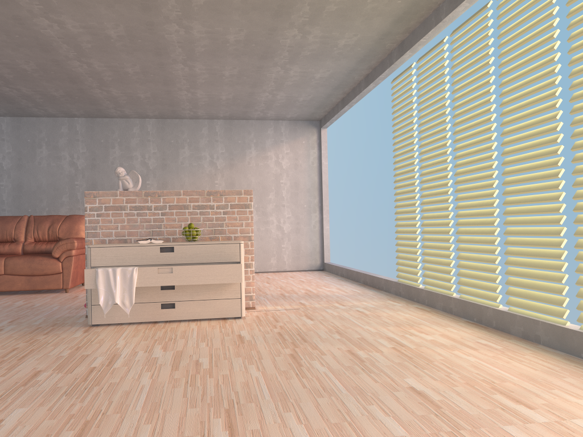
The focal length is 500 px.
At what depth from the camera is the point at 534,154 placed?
299 cm

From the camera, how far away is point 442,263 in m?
4.17

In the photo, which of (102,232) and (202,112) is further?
(202,112)

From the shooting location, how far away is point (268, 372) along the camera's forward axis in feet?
8.13

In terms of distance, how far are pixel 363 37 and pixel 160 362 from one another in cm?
346

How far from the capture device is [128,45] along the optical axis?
15.7ft

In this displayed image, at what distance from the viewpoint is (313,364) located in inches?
103

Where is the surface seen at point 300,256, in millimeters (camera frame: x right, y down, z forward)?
(153, 627, 8233)

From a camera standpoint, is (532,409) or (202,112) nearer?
(532,409)

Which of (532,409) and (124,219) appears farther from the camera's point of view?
(124,219)

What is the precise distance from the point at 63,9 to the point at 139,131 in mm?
3925

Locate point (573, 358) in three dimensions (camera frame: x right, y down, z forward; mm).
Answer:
(1448, 722, 2596)

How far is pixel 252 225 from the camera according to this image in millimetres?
4455

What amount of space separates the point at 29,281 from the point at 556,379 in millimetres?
5608

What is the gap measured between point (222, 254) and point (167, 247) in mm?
433

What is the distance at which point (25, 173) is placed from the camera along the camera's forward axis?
24.8ft

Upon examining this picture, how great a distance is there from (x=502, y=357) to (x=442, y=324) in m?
0.91

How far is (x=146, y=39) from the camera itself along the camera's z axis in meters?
4.63

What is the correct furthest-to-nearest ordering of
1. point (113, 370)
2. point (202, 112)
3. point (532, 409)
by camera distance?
point (202, 112), point (113, 370), point (532, 409)

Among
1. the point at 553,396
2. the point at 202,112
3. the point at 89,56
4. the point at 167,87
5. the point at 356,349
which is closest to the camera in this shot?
the point at 553,396

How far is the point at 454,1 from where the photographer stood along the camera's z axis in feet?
12.5

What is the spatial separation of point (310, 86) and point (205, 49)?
5.76ft

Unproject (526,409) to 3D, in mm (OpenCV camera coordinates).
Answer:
(883, 721, 1899)
